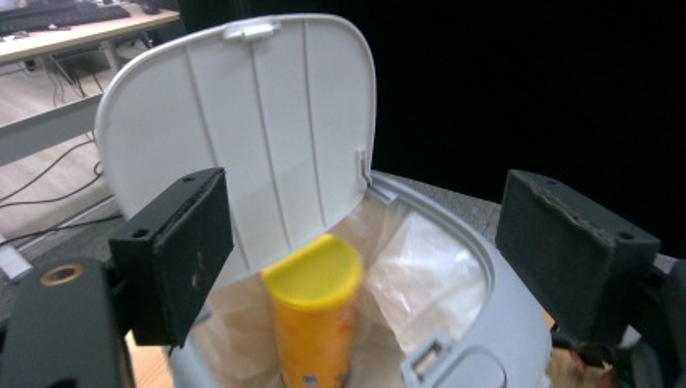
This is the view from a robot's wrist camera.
Q1. How do pixel (97, 37) and the yellow canister located at (314, 311) compare, which is closer to the camera?
A1. the yellow canister located at (314, 311)

Q2. Estimate how far from the lens pixel (329, 73) is. I need it in cm. Round it.
A2. 22 centimeters

Q3. Work out how far pixel (453, 343) is from the camera's viewpoint. I need it in cm. Round it.
A3. 17 centimeters

Q4. Measure pixel (453, 343) to the yellow canister located at (314, 311), straight line. I need it in cm. Round it.
A4. 10 centimeters

Q5. Pixel (609, 354) nearer to the lens than pixel (484, 275)?
A5. no

Q6. Any idea how far pixel (374, 180) is from pixel (309, 104), in cm? Round it.
A6. 9 centimeters

